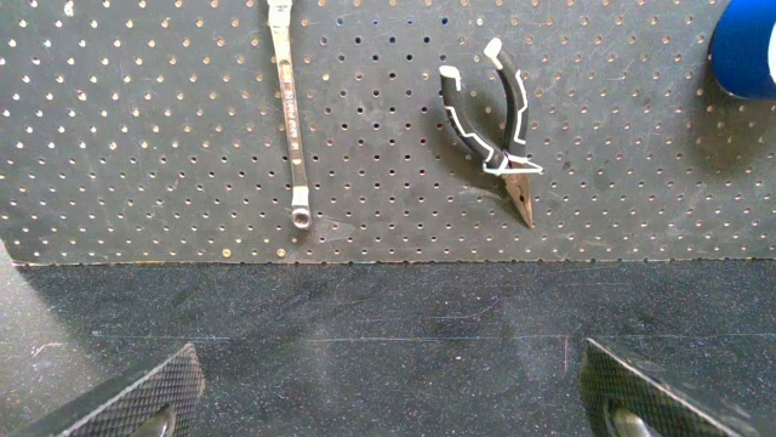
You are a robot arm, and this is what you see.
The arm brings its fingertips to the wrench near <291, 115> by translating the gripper 87 mm to the left, 7 mm up and 246 mm forward.
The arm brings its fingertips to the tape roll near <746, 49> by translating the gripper 243 mm to the right, 59 mm up and 247 mm forward.
